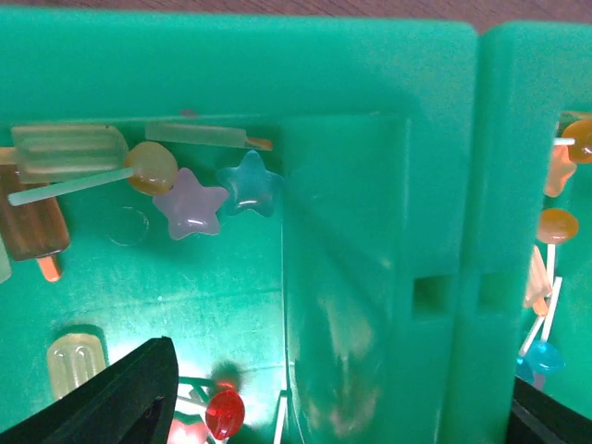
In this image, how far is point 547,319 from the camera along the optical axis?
0.158 m

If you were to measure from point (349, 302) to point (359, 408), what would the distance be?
0.81 inches

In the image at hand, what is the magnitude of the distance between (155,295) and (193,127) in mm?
53

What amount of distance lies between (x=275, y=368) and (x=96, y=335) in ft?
0.194

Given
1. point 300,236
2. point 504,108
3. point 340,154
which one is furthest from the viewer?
point 300,236

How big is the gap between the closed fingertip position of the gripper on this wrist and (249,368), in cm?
3.9

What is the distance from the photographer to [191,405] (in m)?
0.123

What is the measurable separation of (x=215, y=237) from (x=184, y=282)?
1.8 cm

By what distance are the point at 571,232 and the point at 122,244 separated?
0.162 meters

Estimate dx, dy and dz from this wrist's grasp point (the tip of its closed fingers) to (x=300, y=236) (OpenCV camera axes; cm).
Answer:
(0.0, -3.2, 0.7)

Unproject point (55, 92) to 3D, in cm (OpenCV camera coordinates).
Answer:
(-2.6, -1.4, 3.9)

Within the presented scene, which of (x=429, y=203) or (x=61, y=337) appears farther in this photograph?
(x=61, y=337)

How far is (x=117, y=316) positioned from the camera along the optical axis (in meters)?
0.109

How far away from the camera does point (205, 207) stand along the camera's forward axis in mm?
104

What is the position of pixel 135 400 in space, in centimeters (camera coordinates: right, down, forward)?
(-3.3, 3.5, 7.1)

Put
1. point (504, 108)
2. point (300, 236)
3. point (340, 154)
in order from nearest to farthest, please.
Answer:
point (504, 108)
point (340, 154)
point (300, 236)

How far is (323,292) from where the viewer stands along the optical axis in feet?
0.294

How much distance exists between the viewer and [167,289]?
0.112m

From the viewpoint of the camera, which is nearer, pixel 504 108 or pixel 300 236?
pixel 504 108

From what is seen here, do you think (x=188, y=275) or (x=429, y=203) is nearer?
(x=429, y=203)

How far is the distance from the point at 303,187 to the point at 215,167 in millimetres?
27

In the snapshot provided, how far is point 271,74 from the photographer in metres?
0.042

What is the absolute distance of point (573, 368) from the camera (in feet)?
0.523

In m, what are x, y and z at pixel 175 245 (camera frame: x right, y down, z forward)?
(-0.037, 0.006, 0.108)

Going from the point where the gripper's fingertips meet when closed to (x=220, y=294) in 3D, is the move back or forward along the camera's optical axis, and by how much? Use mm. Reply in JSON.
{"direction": "forward", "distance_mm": 22}

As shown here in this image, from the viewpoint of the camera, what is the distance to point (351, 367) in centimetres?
7.3

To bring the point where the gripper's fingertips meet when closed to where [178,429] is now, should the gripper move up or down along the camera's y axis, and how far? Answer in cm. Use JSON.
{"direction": "down", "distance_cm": 3.6}
